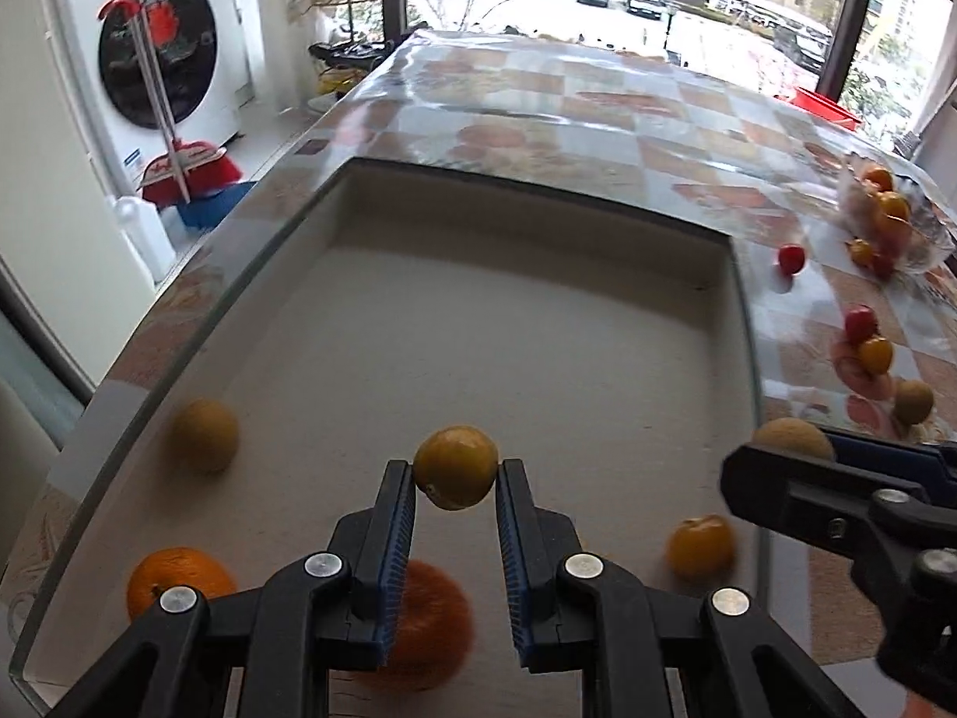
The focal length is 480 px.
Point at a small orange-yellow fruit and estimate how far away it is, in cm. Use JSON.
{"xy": [456, 467], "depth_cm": 11.3}
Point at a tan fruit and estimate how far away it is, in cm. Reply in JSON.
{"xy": [205, 435], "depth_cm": 15.4}
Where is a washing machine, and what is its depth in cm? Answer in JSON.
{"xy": [164, 34], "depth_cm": 95.1}
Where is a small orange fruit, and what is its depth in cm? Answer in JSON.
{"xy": [702, 545], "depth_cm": 12.9}
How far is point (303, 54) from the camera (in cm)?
145.1
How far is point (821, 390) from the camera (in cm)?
19.5
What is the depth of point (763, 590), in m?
0.11
